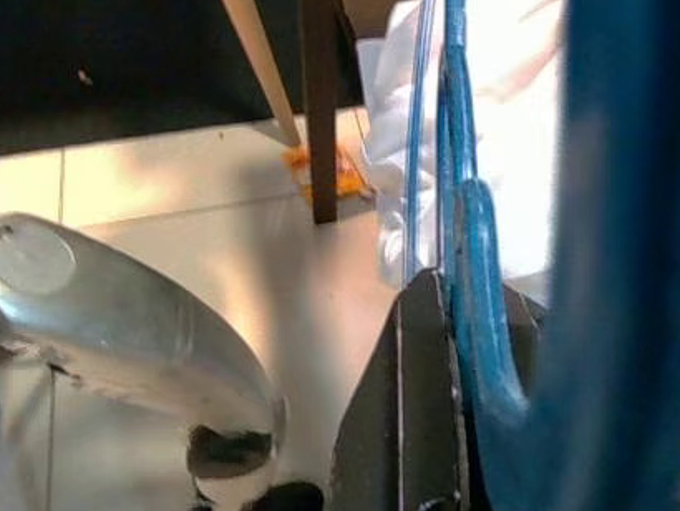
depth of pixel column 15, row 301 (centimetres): 40.6
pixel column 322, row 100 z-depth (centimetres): 81.6
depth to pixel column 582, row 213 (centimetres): 5.1
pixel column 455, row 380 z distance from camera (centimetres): 7.5
